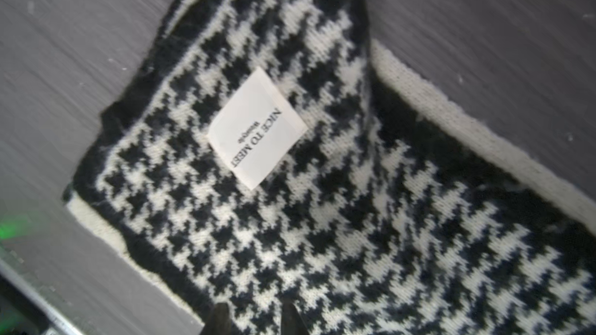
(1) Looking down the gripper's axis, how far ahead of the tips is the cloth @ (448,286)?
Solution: 0.037 m.
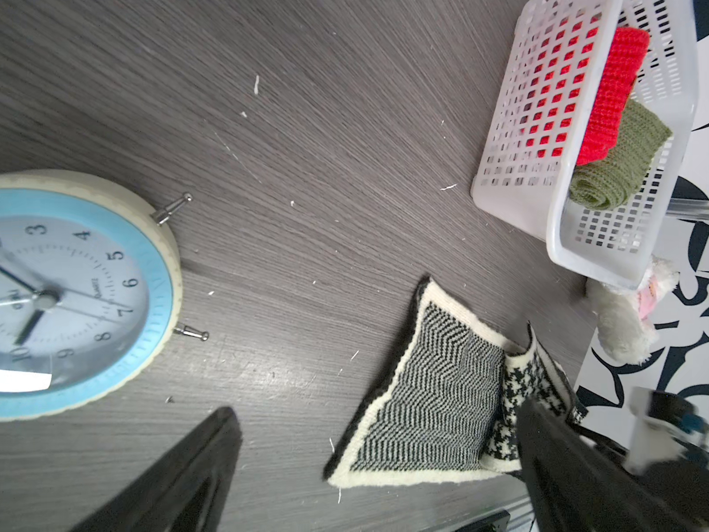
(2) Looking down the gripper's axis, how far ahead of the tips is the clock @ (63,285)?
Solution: 0.030 m.
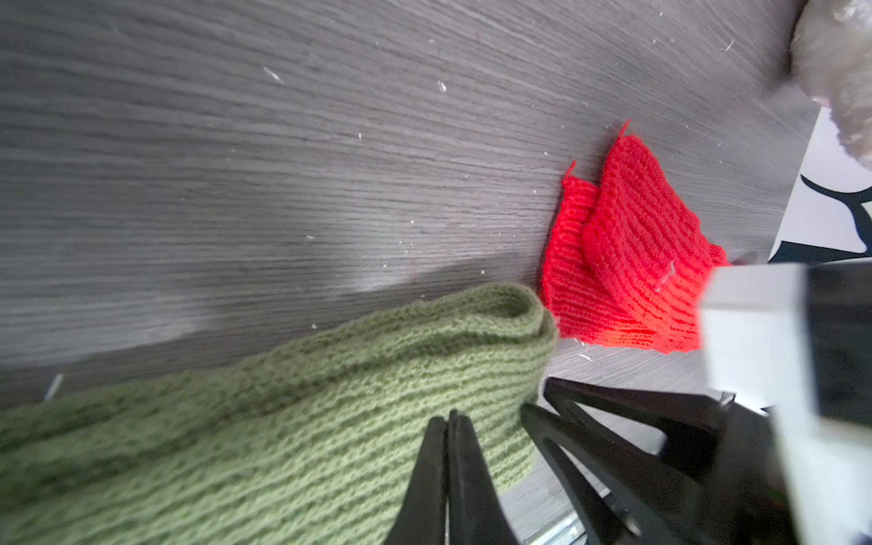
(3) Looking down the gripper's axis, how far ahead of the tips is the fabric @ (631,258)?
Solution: 0.114 m.
